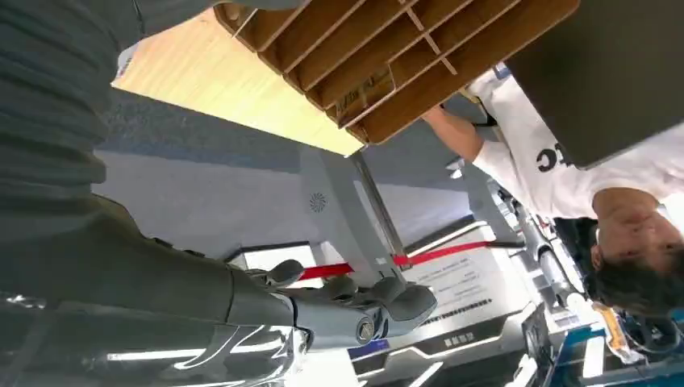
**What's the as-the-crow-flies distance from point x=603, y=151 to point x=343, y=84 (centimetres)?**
20 cm

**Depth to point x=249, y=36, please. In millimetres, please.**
253 mm

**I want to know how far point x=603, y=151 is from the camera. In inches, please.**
10 in

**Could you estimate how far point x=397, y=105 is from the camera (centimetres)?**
32 cm

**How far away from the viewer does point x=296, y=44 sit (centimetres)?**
27 cm

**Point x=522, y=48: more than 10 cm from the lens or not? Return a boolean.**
True

